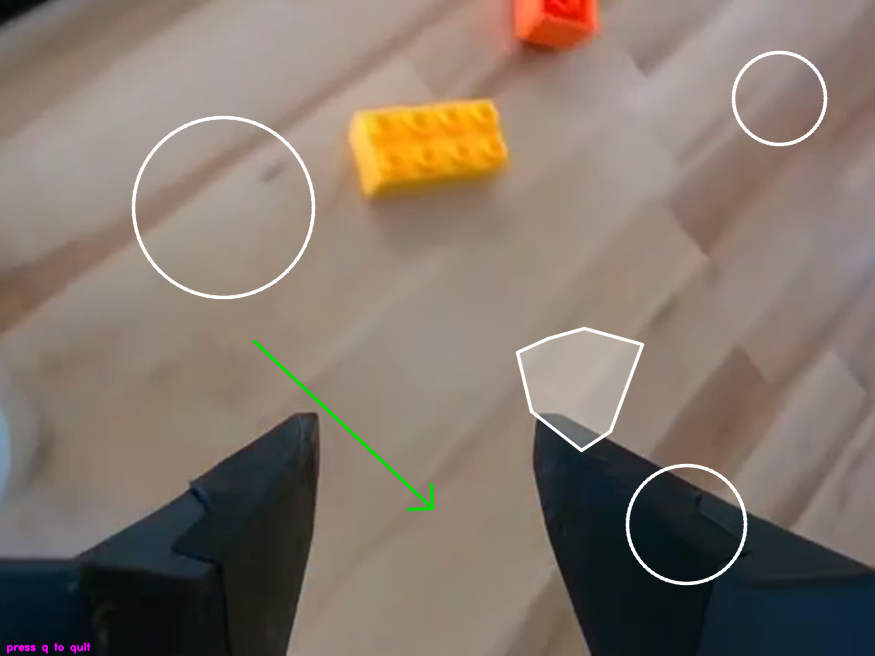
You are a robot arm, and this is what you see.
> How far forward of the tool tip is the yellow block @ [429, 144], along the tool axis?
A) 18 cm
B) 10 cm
A
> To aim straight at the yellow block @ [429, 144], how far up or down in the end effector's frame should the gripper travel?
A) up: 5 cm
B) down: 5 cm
A
